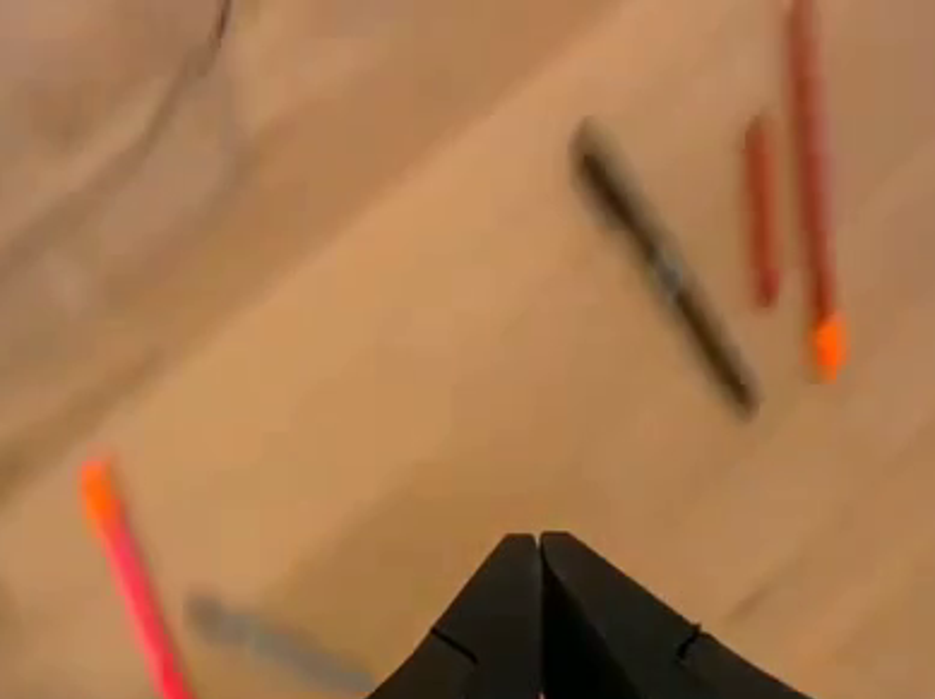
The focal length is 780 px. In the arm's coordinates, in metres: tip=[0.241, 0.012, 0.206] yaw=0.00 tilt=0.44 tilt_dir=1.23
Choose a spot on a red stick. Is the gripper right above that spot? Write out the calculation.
Red stick: pixel (758, 135)
Spot straight below the gripper: (403, 520)
Gap right in the image ≈ 0.160 m
Gap up in the image ≈ 0.175 m
Image right, in the arm's axes = (cos(yaw), sin(yaw)) = (cos(0.00), sin(0.00)) = (1.000, 0.000)
Image up, in the arm's axes = (-sin(yaw), cos(yaw)) = (0.000, 1.000)
Move = gap right · image right + gap up · image up = 0.160 · (1.000, 0.000) + 0.175 · (0.000, 1.000) = (0.160, 0.175) m
New position = tip + move = (0.241, 0.012) + (0.160, 0.175) = (0.401, 0.187) m
Length of the move = √(0.160² + 0.175²) = 0.237 m
Lined up (within 0.02 m)? 0.237 ≥ 0.02, so no
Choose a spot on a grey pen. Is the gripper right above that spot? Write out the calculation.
Grey pen: pixel (599, 164)
Spot straight below the gripper: (403, 520)
Gap right in the image ≈ 0.086 m
Gap up in the image ≈ 0.158 m
Image right, in the arm's axes = (cos(yaw), sin(yaw)) = (cos(0.00), sin(0.00)) = (1.000, 0.000)
Image up, in the arm's axes = (-sin(yaw), cos(yaw)) = (0.000, 1.000)
Move = gap right · image right + gap up · image up = 0.086 · (1.000, 0.000) + 0.158 · (0.000, 1.000) = (0.086, 0.158) m
New position = tip + move = (0.241, 0.012) + (0.086, 0.158) = (0.327, 0.170) m
Length of the move = √(0.086² + 0.158²) = 0.180 m
Lined up (within 0.02 m)? 0.180 ≥ 0.02, so no
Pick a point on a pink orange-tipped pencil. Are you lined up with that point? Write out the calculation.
Pink orange-tipped pencil: pixel (102, 496)
Spot straight below the gripper: (403, 520)
Gap right in the image ≈ -0.122 m
Gap up in the image ≈ 0.011 m
Image right, in the arm's axes = (cos(yaw), sin(yaw)) = (cos(0.00), sin(0.00)) = (1.000, 0.000)
Image up, in the arm's axes = (-sin(yaw), cos(yaw)) = (0.000, 1.000)
Move = gap right · image right + gap up · image up = -0.122 · (1.000, 0.000) + 0.011 · (0.000, 1.000) = (-0.122, 0.011) m
New position = tip + move = (0.241, 0.012) + (-0.122, 0.011) = (0.119, 0.023) m
Length of the move = √((-0.122)² + 0.011²) = 0.122 m
Lined up (within 0.02 m)? 0.122 ≥ 0.02, so no
